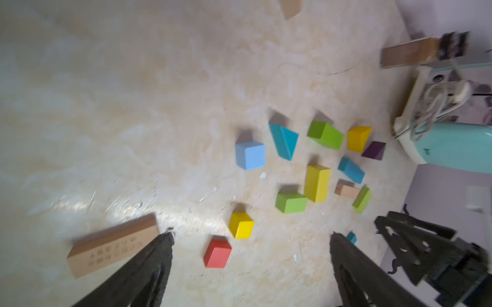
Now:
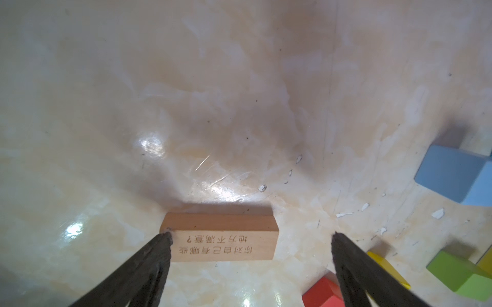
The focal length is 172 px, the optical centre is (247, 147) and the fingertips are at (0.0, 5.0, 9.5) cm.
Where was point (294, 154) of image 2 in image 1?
[152, 178]
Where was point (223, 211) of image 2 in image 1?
[116, 229]
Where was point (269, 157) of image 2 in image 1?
[136, 185]
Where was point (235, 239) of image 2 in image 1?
[127, 241]
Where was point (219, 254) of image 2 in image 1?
[119, 255]
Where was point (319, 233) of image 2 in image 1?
[193, 215]
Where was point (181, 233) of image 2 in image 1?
[84, 253]
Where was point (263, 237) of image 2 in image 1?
[147, 232]
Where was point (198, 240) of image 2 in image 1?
[99, 252]
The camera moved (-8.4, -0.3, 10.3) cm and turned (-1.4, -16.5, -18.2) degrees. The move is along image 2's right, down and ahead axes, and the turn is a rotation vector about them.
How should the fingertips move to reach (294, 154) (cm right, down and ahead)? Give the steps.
Same point in image 1: (152, 178)
Lens distortion: small
With the camera's turn undone = (152, 178) rotated by (1.4, 16.5, 18.2) degrees = (205, 150)
Parallax in x = 205 - 294 = -89 px
Pixels from centre = 205 - 247 = -42 px
Depth = (focal length * move right - pixels from centre * move ahead) / parallax = (172 * (-8.4) - (-42) * 10.3) / (-89) = (-1444.8 - (-432.6)) / (-89) = -1012.2 / (-89) = 11.4 cm
Right of the camera = (x - centre x) * depth / focal length = (294 - 247) * 11.4 / 172 = 3.1 cm
Down from the camera = (y - centre y) * depth / focal length = (154 - 147) * 11.4 / 172 = 0.5 cm
Offset = (right, down, depth) - fingertips = (3.1, 0.5, 11.4) - (0.0, 5.0, 9.5) = (3.1, -4.5, 1.9) cm
Is that point where the fingertips would close? no
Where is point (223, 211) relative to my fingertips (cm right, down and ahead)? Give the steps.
Same point in image 1: (116, 229)
Lens distortion: small
With the camera's turn undone = (116, 229) rotated by (1.4, 16.5, 18.2) degrees = (168, 181)
Parallax in x = 168 - 223 = -55 px
Pixels from centre = 168 - 247 = -79 px
Depth = (focal length * move right - pixels from centre * move ahead) / parallax = (172 * (-8.4) - (-79) * 10.3) / (-55) = (-1444.8 - (-813.7)) / (-55) = -631.1 / (-55) = 11.5 cm
Right of the camera ~ -1.6 cm
Down from the camera ~ 4.0 cm
Offset = (right, down, depth) - fingertips = (-1.6, 4.0, 11.5) - (0.0, 5.0, 9.5) = (-1.6, -1.0, 2.0) cm
Is that point where the fingertips would close? no
